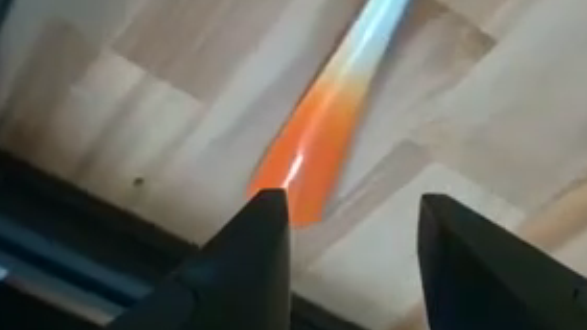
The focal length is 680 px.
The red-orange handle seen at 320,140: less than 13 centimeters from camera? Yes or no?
no
